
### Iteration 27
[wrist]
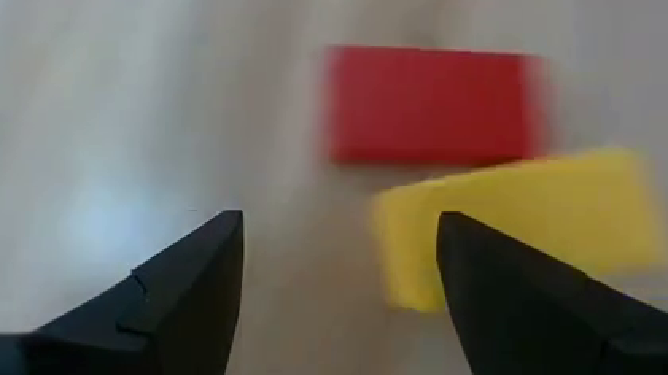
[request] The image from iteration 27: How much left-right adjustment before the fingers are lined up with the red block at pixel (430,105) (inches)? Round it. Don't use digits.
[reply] right: one inch

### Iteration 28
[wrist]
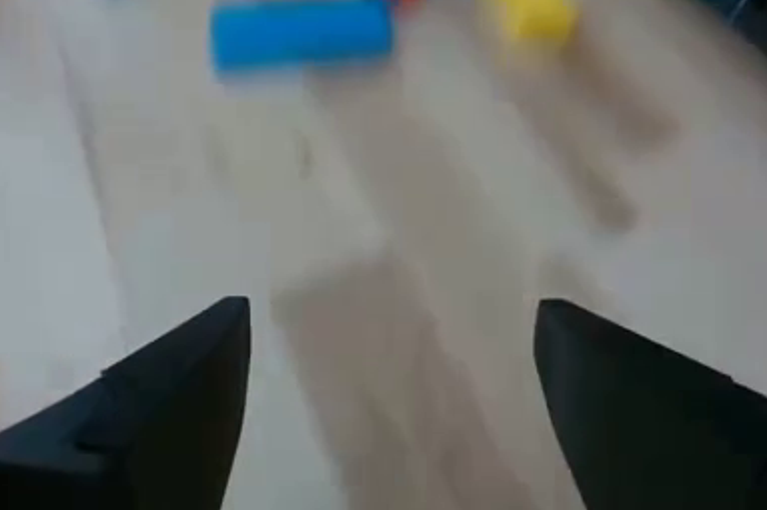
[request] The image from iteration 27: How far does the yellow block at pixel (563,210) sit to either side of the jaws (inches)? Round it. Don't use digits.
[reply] right: two inches

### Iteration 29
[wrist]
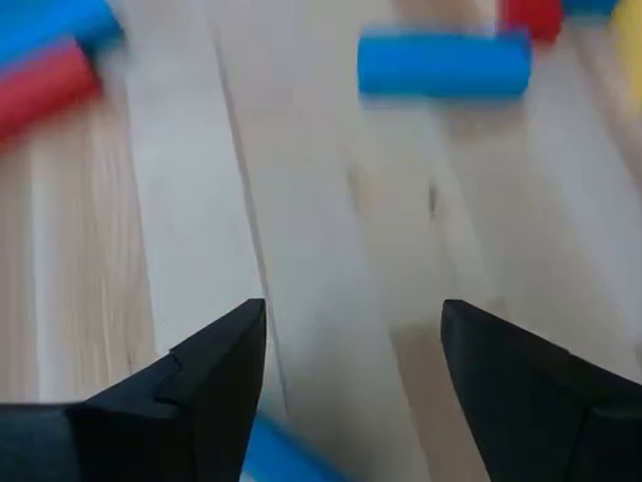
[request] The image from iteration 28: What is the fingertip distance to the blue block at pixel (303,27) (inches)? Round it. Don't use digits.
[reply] seven inches
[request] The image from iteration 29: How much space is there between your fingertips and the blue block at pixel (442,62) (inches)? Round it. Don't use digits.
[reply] five inches
